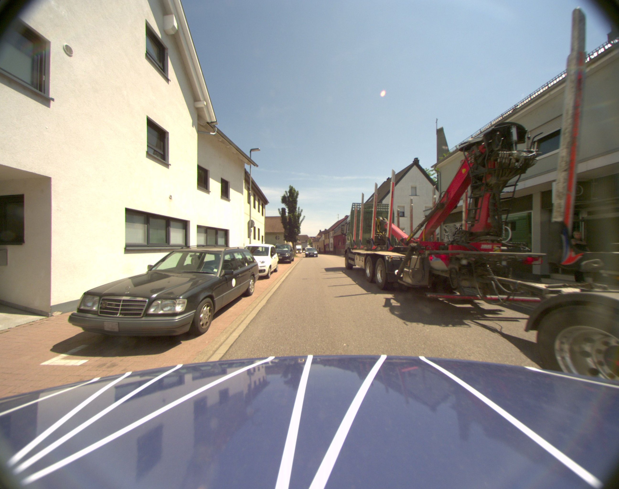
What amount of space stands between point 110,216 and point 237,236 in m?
8.71

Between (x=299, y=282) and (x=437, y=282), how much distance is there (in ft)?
20.3

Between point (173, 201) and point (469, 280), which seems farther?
point (173, 201)

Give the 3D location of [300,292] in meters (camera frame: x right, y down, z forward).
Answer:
(-0.36, 1.60, 7.72)

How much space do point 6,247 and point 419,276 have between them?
8.72 metres

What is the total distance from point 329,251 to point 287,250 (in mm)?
44815

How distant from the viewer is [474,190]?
502cm

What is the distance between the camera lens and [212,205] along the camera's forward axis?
11393mm

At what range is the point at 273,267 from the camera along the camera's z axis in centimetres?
1058

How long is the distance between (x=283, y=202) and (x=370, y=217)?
804 inches

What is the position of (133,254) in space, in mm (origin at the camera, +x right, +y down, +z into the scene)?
(-4896, 204, 6014)

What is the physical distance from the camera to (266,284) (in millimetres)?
9159

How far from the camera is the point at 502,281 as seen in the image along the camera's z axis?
150 inches

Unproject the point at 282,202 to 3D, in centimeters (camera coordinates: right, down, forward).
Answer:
(-391, -621, 3029)

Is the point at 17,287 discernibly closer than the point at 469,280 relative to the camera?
No

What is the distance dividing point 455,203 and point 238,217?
474 inches

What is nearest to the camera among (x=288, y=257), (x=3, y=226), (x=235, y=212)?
(x=3, y=226)

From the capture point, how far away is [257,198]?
19839 mm

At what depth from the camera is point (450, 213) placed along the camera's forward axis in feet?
18.5

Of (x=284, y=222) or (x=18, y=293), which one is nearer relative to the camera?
(x=18, y=293)

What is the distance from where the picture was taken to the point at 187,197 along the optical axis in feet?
28.0

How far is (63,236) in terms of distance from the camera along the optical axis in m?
4.38

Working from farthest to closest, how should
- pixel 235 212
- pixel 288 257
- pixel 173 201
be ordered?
1. pixel 288 257
2. pixel 235 212
3. pixel 173 201
